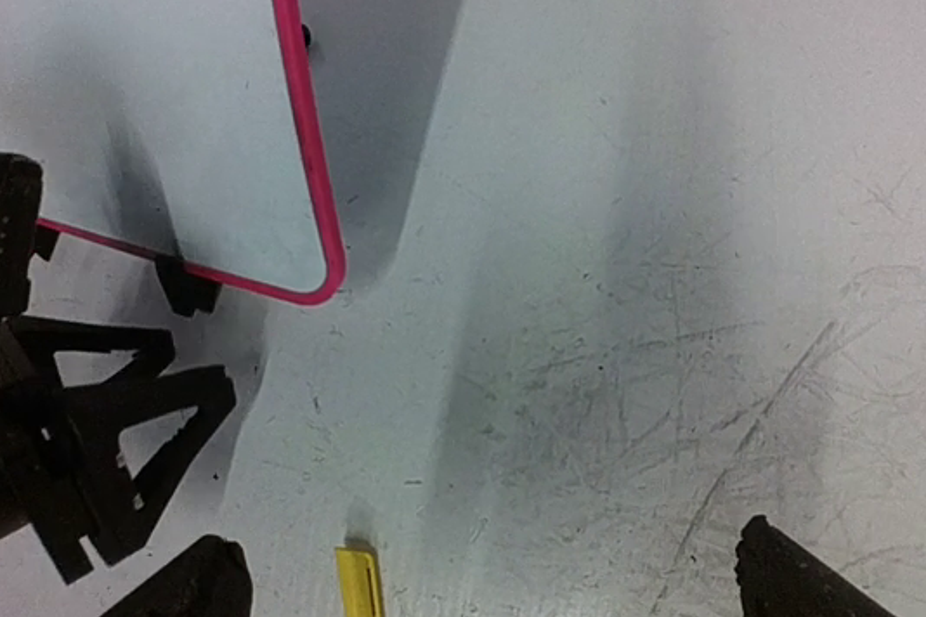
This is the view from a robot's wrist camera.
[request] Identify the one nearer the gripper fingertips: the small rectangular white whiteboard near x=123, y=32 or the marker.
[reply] marker
